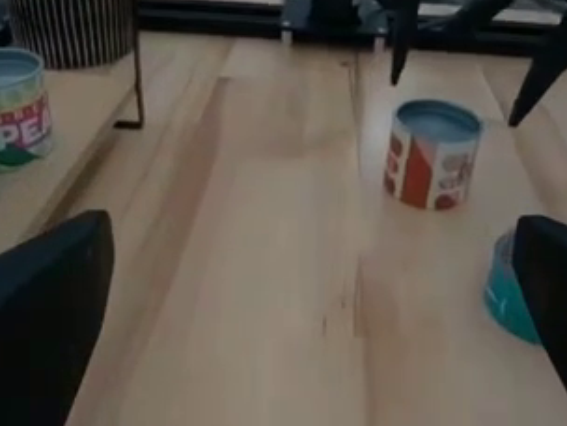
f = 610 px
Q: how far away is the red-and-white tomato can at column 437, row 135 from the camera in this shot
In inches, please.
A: Roughly 16.9 inches
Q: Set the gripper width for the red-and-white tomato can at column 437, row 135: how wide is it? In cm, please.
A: Roughly 5.7 centimetres
